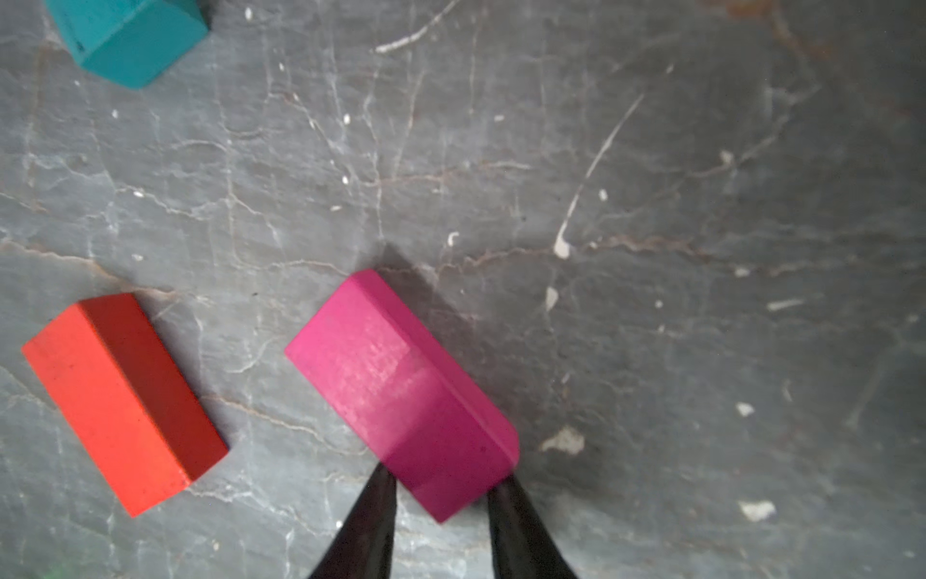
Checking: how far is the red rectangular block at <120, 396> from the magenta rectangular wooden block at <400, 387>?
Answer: 8.7 cm.
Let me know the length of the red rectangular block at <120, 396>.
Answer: 6.0 cm.
